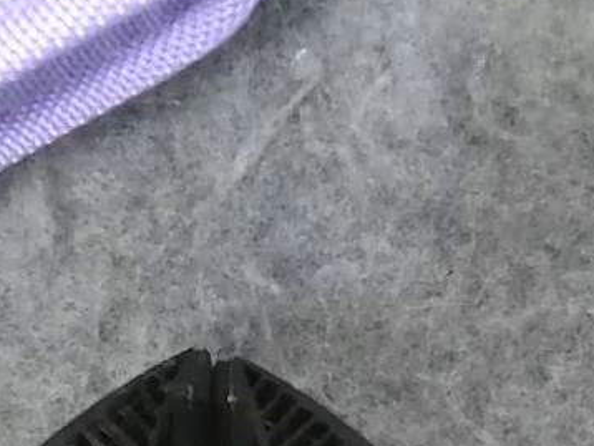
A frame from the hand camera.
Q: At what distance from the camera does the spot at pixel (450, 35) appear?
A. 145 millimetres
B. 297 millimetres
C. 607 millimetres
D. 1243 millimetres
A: A
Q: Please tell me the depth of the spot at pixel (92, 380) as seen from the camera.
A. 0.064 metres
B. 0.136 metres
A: B
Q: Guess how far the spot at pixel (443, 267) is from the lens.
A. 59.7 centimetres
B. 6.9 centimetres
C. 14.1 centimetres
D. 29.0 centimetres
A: C
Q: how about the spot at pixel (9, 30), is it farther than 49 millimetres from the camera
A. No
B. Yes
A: B
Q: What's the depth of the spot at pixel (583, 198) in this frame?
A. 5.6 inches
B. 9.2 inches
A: A
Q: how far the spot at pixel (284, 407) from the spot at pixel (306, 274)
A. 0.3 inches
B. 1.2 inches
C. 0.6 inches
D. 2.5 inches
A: B
